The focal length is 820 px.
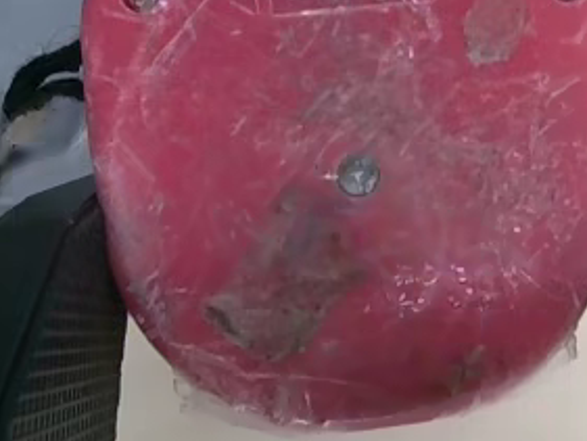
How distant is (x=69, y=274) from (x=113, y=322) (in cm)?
1.6

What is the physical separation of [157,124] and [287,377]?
30 millimetres

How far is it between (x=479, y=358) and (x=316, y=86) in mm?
33

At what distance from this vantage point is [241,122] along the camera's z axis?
0.275 ft

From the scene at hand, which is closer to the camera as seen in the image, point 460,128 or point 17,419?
point 17,419

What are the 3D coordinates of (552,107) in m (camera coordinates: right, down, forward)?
(0.027, -0.012, 0.085)

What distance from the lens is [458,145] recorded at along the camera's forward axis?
0.085 metres

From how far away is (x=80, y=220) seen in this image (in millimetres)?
83

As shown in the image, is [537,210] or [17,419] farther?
[537,210]

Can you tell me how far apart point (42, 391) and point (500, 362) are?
0.047 metres

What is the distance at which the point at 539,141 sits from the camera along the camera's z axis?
8.5 centimetres

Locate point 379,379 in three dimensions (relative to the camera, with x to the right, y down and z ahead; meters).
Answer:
(0.009, 0.016, 0.089)

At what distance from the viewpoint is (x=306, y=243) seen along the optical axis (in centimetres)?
8.6

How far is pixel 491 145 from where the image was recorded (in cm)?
8.5

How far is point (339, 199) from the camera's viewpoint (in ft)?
0.279

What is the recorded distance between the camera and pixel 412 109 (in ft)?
0.276

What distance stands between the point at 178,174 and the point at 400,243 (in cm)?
2.4

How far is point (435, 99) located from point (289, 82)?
0.050ft

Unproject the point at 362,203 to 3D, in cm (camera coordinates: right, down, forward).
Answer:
(0.7, -0.2, 8.5)

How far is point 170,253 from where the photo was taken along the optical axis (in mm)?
86
